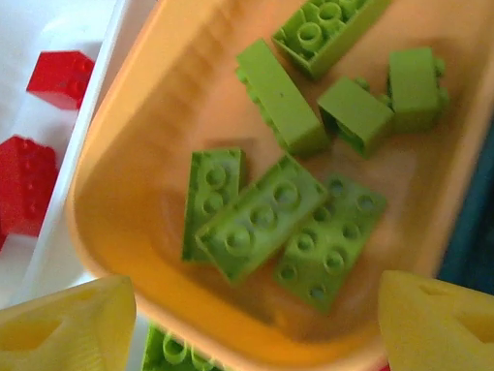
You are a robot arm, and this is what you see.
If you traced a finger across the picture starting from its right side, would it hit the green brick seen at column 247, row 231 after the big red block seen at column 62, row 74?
No.
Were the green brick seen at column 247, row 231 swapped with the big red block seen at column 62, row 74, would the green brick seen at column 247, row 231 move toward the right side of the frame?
No.
